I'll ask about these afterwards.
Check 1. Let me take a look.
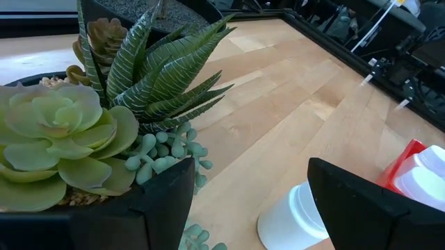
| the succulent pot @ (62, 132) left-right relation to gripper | left |
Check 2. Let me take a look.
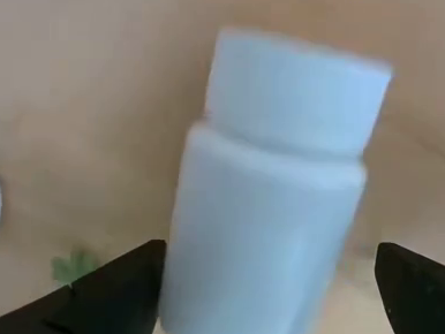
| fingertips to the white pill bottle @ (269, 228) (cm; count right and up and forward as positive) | (-0.3, 2.3, -2.6) |
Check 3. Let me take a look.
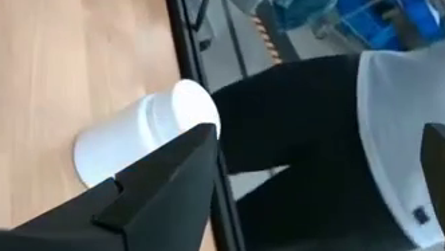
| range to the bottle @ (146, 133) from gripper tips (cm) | 12.8 |
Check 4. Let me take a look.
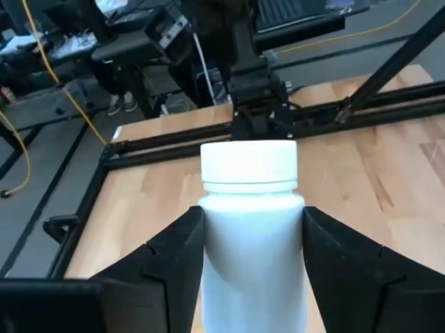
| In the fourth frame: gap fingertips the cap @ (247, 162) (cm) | 2.3 |
